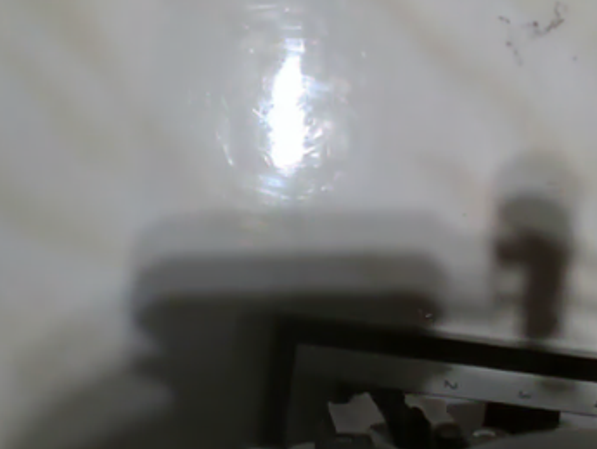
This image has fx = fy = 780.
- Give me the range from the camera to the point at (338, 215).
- Roughly 24.8 cm.
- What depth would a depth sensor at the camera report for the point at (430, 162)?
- Roughly 25.0 cm.
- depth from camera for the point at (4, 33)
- Roughly 23.7 cm.
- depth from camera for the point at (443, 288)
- Roughly 25.1 cm.
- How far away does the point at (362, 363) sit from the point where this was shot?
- Roughly 23.4 cm.
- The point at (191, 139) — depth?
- Roughly 24.3 cm.
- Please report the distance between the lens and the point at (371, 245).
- Roughly 24.9 cm.
